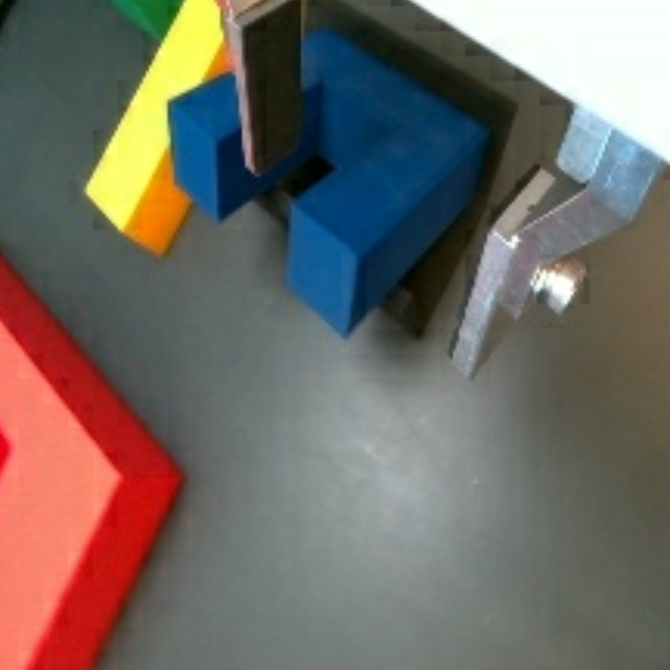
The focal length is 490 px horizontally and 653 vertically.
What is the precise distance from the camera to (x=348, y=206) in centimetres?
17.4

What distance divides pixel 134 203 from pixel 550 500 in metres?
0.240

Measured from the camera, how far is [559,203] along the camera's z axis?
0.339ft

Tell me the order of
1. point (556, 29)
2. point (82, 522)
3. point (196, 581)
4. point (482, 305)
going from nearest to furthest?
point (556, 29) < point (482, 305) < point (82, 522) < point (196, 581)

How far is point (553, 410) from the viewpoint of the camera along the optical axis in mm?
222

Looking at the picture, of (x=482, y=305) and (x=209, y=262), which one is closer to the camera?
(x=482, y=305)

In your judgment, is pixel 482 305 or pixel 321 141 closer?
pixel 482 305

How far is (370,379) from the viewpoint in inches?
9.84

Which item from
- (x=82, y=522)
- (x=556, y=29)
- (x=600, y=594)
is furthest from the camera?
(x=82, y=522)

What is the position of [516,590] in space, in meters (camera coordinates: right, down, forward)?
(0.080, 0.085, 0.215)

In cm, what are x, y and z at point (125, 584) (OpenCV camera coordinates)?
(-11.5, 10.3, 26.5)

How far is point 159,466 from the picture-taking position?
258mm

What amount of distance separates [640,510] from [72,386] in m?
0.281

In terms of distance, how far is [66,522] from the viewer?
229 millimetres

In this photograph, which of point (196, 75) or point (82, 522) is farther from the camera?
point (196, 75)

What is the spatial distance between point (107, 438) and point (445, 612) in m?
0.175

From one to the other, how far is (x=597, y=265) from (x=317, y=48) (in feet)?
0.505

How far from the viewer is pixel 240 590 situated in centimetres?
25.4

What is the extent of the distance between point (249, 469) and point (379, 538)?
0.075 metres

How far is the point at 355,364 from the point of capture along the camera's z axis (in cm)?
25.4

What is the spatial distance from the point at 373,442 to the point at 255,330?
0.270 ft

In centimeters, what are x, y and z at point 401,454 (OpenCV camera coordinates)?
(3.3, 4.4, 24.0)

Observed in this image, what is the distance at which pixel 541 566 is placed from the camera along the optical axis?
0.701 ft
